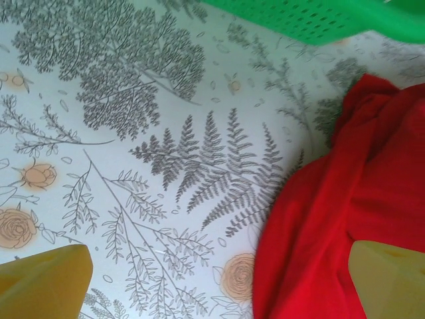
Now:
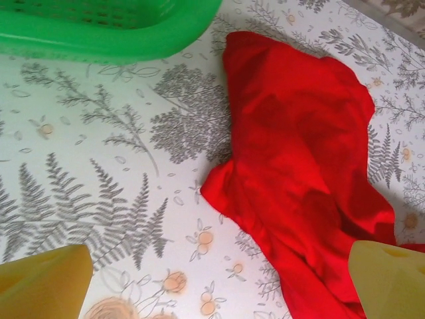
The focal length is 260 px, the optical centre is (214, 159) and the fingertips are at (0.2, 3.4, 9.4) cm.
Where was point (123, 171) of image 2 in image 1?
[286, 141]
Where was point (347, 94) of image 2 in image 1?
out of view
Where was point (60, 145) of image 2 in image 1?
[242, 103]
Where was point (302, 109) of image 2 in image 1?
out of view
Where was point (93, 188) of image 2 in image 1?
[259, 150]
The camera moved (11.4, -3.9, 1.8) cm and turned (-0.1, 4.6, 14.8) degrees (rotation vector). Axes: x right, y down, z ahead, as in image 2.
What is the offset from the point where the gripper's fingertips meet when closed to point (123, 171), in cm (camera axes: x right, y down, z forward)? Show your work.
Match in image 1: (286, 141)
Lens distortion: small
Without the rotation = (286, 141) rotated by (0.1, -4.6, -14.8) degrees = (257, 126)
Parallax in x = 257 - 123 = 134 px
Pixels from centre = 257 - 214 = 43 px
Depth = (focal length × move right - pixels from centre × move ahead) / parallax = (260 × 11.4 - 43 × 1.8) / 134 = (2964 - 77.4) / 134 = 2886.6 / 134 = 21.5 cm
Right of the camera = (x - centre x) × depth / focal length = (123 - 214) × 21.5 / 260 = -7.5 cm
Down from the camera = (y - centre y) × depth / focal length = (171 - 159) × 21.5 / 260 = 1.0 cm
From the fingertips = (right, down, depth) - fingertips = (-7.5, 1.0, 21.5) - (0.2, 3.4, 9.4) = (-7.7, -2.4, 12.1) cm
Would closing now pinch that exact spot? no
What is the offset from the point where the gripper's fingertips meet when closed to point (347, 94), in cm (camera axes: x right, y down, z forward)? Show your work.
Match in image 1: out of view, so can't triangulate
Depth ≈ 25.4 cm
Right of the camera ≈ 13.1 cm
Down from the camera ≈ -6.5 cm
From the fingertips = (right, down, depth) - fingertips = (13.1, -6.5, 25.4) - (0.2, 3.4, 9.4) = (12.9, -9.9, 16.0) cm
Would closing now pinch that exact spot? no
